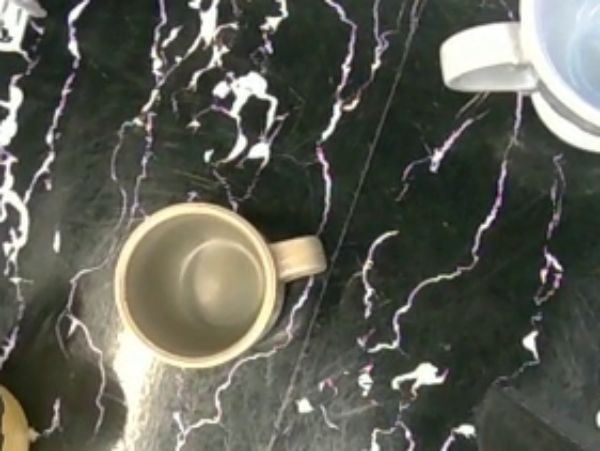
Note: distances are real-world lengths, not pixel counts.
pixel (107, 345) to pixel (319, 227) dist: 11.6 cm.
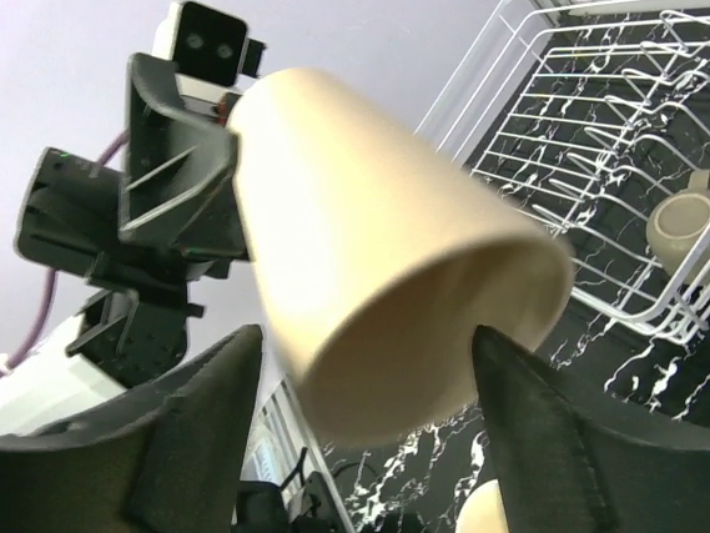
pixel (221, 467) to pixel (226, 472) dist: 0.4 cm.
